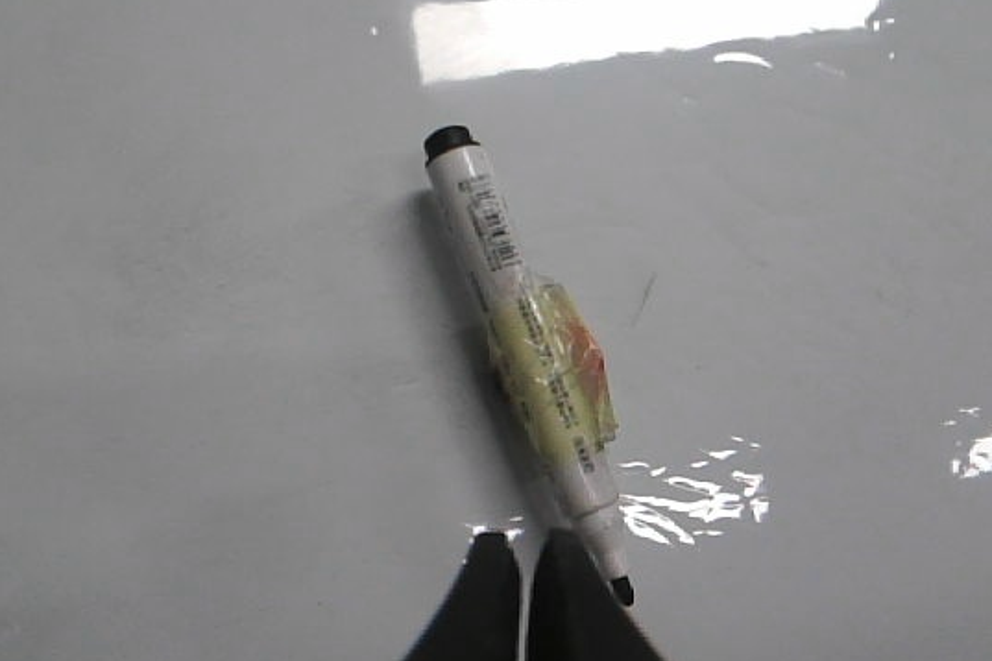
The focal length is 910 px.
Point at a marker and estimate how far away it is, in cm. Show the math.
Pixel: (547, 357)
Opposite edges: (439, 129), (624, 524)
Size in the image = √((624 - 439)² + (524 - 129)²) = 436 px
True size ≈ 11.4 cm
Depth = focal length × true size / size in the image = 910 × 11.4 / 436 = 23.8 cm
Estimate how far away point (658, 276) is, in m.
0.265
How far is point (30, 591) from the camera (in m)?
0.231
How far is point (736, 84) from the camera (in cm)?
27.7
